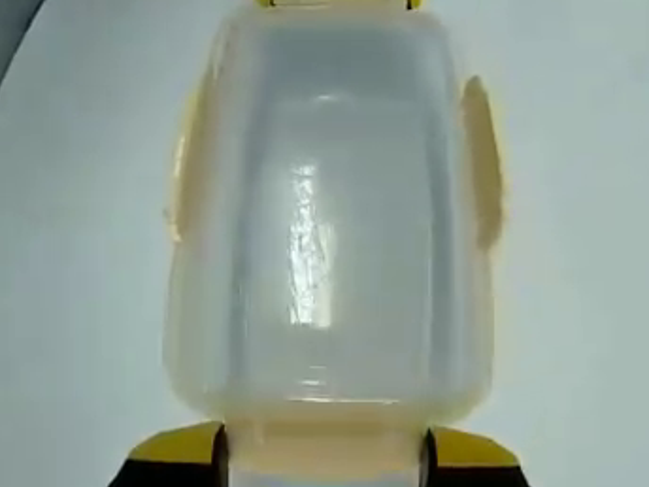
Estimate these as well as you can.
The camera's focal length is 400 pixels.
distance from point [76, 459] to point [557, 484]? (Unit: cm) 28 cm
Between point [531, 416] and point [63, 38], which is further from where the shot was taken? point [63, 38]
Estimate how far from the lens point [76, 459] is. (Unit: cm) 17 cm
Camera-to-point [557, 484] range? (Unit: cm) 17 cm
How far apart, point to point, are point [76, 57] and point [316, 440]? (Unit: cm) 32 cm
Compute the depth of point [399, 391] in camera coordinates. (Unit: cm) 15 cm
In this image, which is closer: point [76, 57] or point [316, 440]? point [316, 440]
